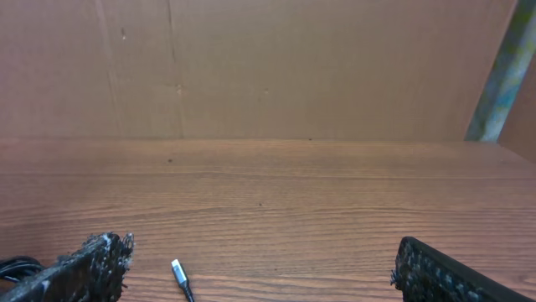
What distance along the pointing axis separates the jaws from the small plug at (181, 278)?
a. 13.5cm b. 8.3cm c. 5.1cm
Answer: a.
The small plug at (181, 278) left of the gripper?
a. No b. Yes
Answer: b.
